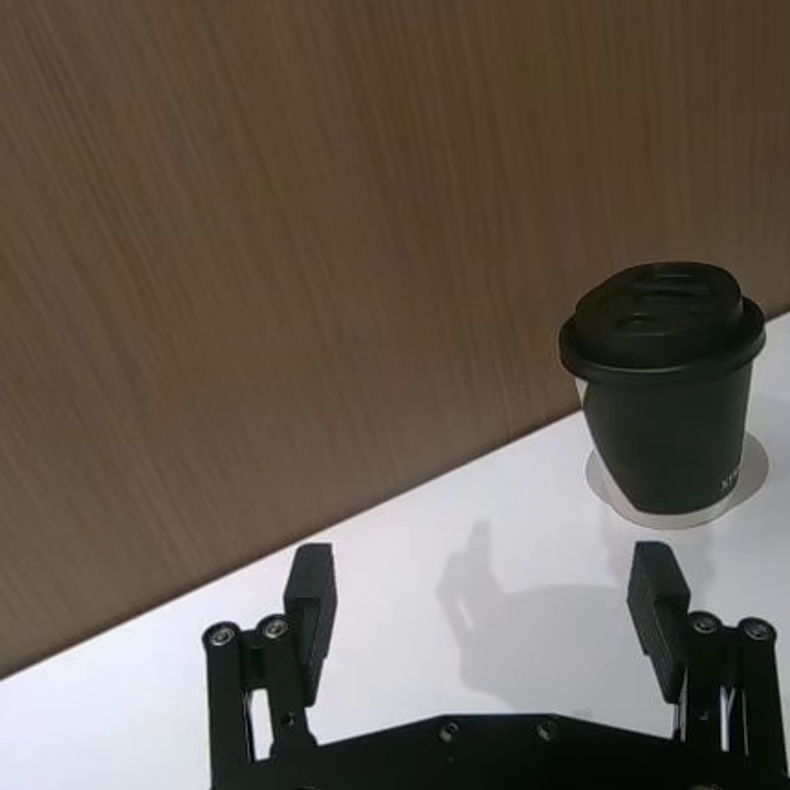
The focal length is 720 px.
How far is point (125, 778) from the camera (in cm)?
29.0
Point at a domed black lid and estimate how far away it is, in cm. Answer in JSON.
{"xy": [664, 318], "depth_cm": 29.9}
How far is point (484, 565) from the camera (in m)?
0.35
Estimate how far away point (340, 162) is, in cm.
34.1
